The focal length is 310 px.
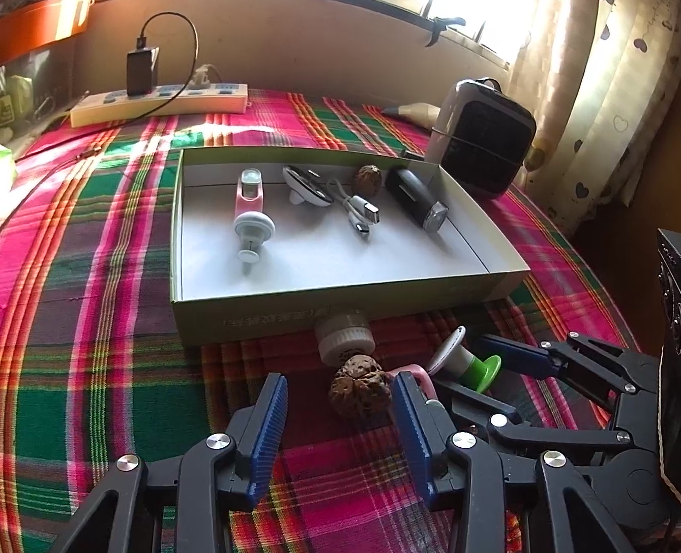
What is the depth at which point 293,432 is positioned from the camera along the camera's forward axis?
12.5cm

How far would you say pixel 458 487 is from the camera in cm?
5.9

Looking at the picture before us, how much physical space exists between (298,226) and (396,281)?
9.4cm

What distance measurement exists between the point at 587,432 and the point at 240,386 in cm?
15.7

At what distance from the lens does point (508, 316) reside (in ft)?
0.721

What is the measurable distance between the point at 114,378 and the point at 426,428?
0.137m

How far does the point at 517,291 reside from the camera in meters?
0.246

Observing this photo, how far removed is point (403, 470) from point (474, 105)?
1.082 feet

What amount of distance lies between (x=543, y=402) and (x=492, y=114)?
283mm

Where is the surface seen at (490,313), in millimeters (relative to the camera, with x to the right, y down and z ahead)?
(112, 26, 215)

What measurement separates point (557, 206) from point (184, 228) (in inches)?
39.12

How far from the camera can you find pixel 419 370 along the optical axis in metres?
0.142

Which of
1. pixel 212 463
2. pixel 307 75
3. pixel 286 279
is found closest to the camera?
pixel 212 463

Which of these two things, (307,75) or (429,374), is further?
(307,75)

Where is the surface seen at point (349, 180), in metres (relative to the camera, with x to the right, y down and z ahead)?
(0.008, -0.085, 0.270)

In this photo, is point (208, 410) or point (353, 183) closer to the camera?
point (208, 410)

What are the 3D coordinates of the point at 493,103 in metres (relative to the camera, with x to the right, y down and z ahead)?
(0.161, -0.187, 0.269)

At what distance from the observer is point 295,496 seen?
105mm

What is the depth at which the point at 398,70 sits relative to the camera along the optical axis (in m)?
0.531

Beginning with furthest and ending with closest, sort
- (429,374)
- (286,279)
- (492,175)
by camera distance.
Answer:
(492,175), (286,279), (429,374)

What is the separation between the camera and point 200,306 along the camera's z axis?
4.65 inches

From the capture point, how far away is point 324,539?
9.5 centimetres

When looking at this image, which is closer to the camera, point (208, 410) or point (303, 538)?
point (303, 538)
